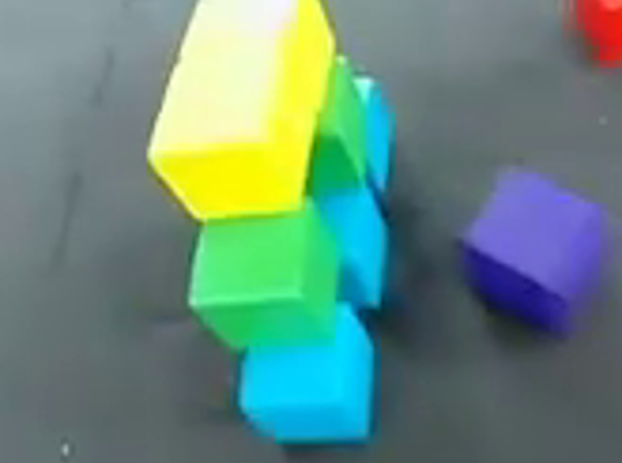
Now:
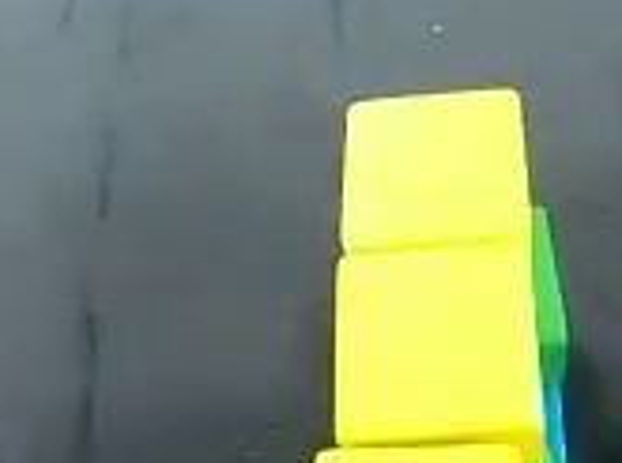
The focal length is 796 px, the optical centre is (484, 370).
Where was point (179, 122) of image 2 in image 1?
[160, 43]
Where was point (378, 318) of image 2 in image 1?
[183, 97]
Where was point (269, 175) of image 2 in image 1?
hidden
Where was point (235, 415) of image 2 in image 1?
[160, 238]
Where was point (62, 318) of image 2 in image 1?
[56, 177]
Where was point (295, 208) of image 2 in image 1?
hidden
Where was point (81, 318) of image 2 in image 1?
[69, 177]
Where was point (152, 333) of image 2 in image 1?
[115, 184]
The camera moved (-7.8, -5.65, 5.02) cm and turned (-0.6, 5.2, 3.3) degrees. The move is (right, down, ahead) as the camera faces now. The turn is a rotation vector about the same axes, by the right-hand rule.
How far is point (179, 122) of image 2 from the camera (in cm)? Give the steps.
Match in image 1: (160, 43)
Lens distortion: too large to triangulate
Depth by eye ≈ 24.8 cm
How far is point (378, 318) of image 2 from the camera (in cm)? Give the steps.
Match in image 1: (183, 97)
Lens distortion: too large to triangulate
Depth by eye ≈ 11.9 cm
